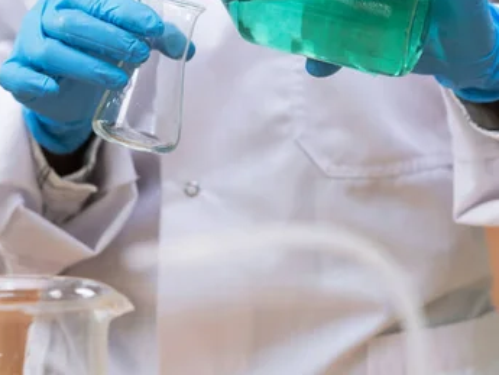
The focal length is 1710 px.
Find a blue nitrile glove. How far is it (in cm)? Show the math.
Position in the image: (78, 58)
Endpoints: (23, 116), (135, 0)
Size in the image = √((135 − 23)² + (116 − 0)²) = 161 px
Real size ≈ 9.5 cm
Depth = focal length × real size ÷ size in the image = 1710 × 9.5 ÷ 161 = 100.9 cm
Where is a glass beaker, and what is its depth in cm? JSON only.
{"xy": [152, 83], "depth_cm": 98.8}
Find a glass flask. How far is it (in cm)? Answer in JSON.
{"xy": [314, 0], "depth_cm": 92.6}
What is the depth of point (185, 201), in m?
1.125
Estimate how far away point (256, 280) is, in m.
1.116
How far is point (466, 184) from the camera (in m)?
1.064
